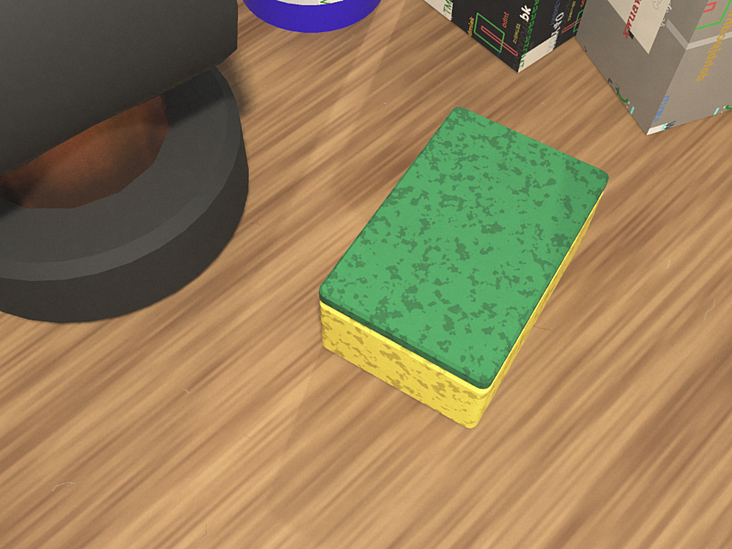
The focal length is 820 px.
- What distance is the sponge at pixel 459,263 from the camera at?
- 0.247 m
- closest to cam between the point at 324,495 and the point at 247,155?
- The point at 324,495
- Out of the point at 708,111 and the point at 18,370, which one is the farther away?
- The point at 708,111
- For this image, is the camera closer to the point at 388,162 or not, when compared with the point at 456,236?
- No
- Depth to the point at 487,201, please.
- 0.260 m
- Checking: how far is the point at 18,370 from the sponge at pixel 459,263?
- 0.147 m
